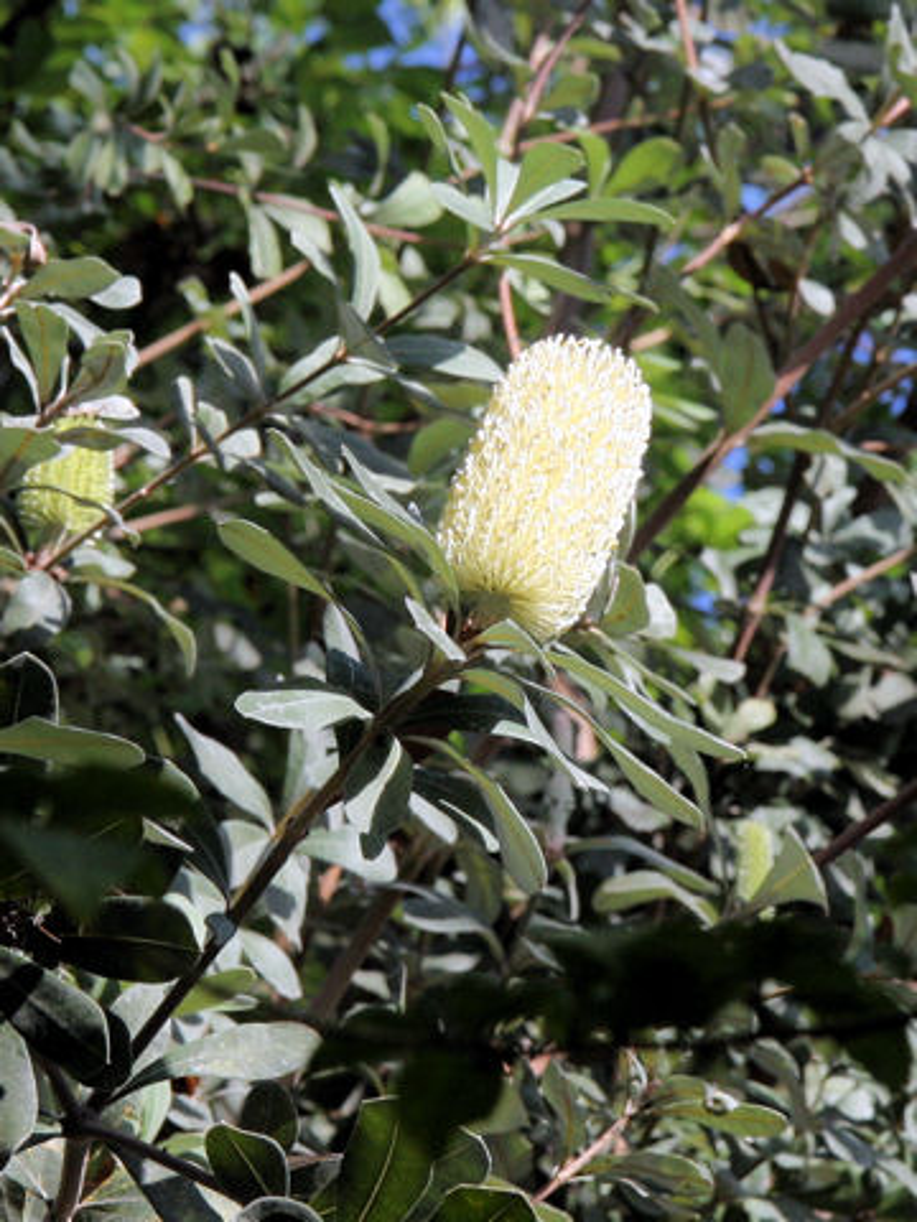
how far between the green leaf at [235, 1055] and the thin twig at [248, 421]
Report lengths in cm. Estimated: 30.6 cm.
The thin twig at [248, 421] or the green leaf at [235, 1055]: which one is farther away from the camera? The thin twig is further.
